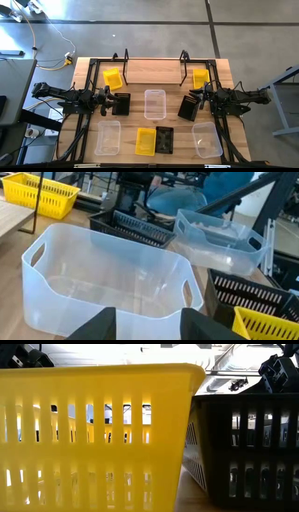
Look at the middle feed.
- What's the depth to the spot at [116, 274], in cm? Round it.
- Around 43 cm
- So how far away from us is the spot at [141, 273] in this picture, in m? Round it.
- Around 0.43 m
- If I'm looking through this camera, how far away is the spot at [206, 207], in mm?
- Around 754 mm
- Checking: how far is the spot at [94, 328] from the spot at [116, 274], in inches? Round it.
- Around 14 in
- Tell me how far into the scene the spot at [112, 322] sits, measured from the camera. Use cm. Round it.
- Around 9 cm
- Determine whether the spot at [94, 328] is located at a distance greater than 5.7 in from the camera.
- Nope
